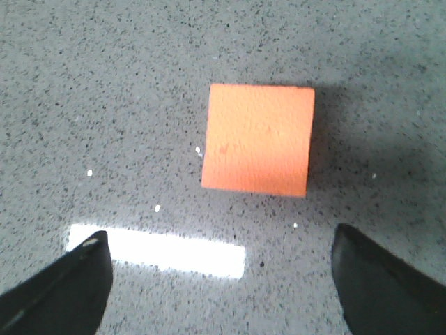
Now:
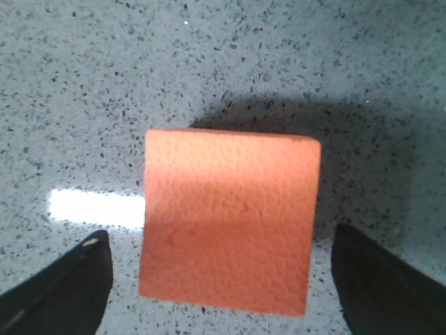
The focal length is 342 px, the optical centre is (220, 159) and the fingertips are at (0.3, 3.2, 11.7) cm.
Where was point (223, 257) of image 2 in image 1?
[255, 159]
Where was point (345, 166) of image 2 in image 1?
[336, 130]
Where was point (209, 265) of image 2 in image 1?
[246, 165]
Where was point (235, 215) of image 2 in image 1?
[263, 134]
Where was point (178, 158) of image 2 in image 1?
[229, 100]
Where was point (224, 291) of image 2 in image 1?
[255, 180]
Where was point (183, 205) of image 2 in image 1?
[231, 129]
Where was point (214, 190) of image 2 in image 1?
[250, 119]
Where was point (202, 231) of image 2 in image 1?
[242, 144]
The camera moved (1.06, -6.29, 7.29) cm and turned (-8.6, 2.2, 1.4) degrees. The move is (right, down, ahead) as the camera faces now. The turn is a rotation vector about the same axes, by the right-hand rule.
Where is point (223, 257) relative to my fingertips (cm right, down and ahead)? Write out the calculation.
Match in image 1: (255, 159)
Lens distortion: small
With the camera's turn undone = (255, 159) rotated by (8.6, -2.2, -1.4) degrees = (241, 107)
Disparity in y = 107 - 257 = -150 px
Pixels from centre = 107 - 159 = -52 px
Depth = (focal length * move down - pixels from centre * move ahead) / disparity = (342 * (-6.29) - (-52) * 7.29) / (-150) = (-2151.18 - (-379.08)) / (-150) = -1772.1 / (-150) = 11.8 cm
Right of the camera = (x - centre x) * depth / focal length = (223 - 220) * 11.8 / 342 = 0.1 cm
Down from the camera = (y - centre y) * depth / focal length = (257 - 159) * 11.8 / 342 = 3.4 cm
From the fingertips = (right, down, depth) - fingertips = (0.1, 3.4, 11.8) - (0.3, 3.2, 11.7) = (-0.2, 0.2, 0.1) cm
Between the fingers? yes
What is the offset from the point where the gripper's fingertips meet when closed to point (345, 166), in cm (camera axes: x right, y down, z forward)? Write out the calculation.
Match in image 1: (336, 130)
Lens distortion: small
With the camera's turn undone = (336, 130) rotated by (8.6, -2.2, -1.4) degrees = (323, 75)
Disparity in y = 75 - 166 = -91 px
Pixels from centre = 75 - 159 = -84 px
Depth = (focal length * move down - pixels from centre * move ahead) / disparity = (342 * (-6.29) - (-84) * 7.29) / (-91) = (-2151.18 - (-612.36)) / (-91) = -1538.82 / (-91) = 16.9 cm
Right of the camera = (x - centre x) * depth / focal length = (345 - 220) * 16.9 / 342 = 6.2 cm
Down from the camera = (y - centre y) * depth / focal length = (166 - 159) * 16.9 / 342 = 0.3 cm
From the fingertips = (right, down, depth) - fingertips = (6.2, 0.3, 16.9) - (0.3, 3.2, 11.7) = (5.9, -2.9, 5.2) cm
Between the fingers? no
